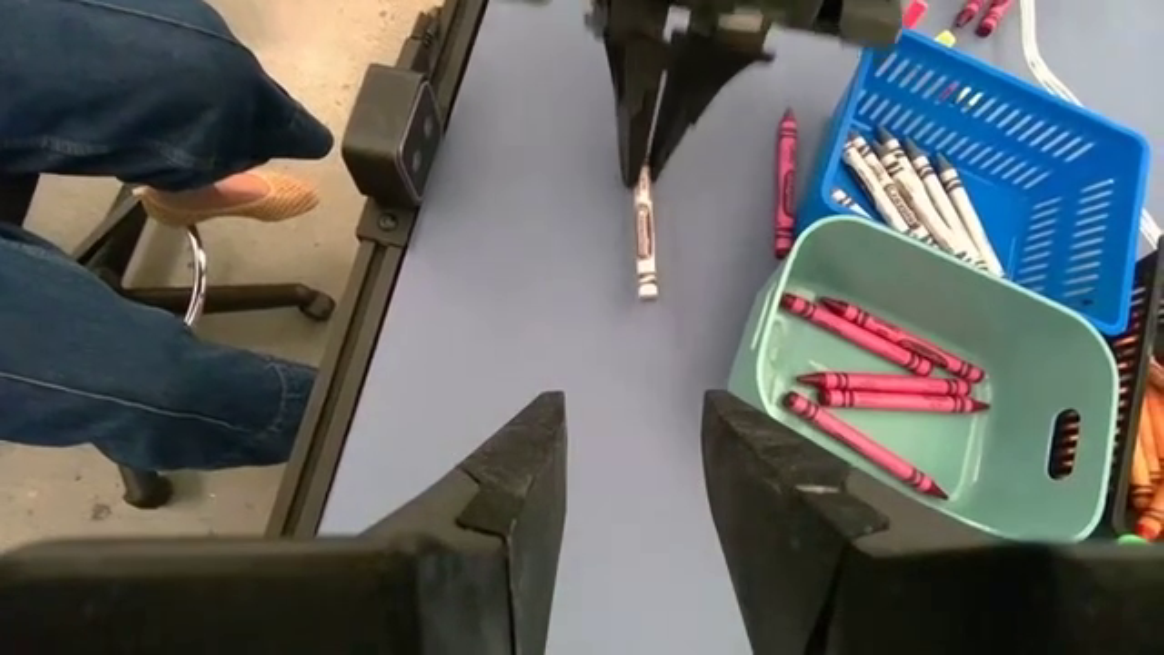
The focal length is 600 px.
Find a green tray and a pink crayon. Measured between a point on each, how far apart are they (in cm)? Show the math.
Green tray: pixel (1037, 348), depth ~ 27.7 cm
Pink crayon: pixel (879, 455), depth ~ 28.3 cm
Offset across the image ~ 8.9 cm
Depth offset = 28.3 - 27.7 = 0.6 cm
Straight-line distance = sqrt(offset across the image**2 + depth offset**2) = sqrt(8.9**2 + 0.6**2) = 8.9 cm
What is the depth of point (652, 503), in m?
0.275
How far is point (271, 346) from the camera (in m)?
1.018
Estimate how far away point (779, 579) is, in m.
0.076
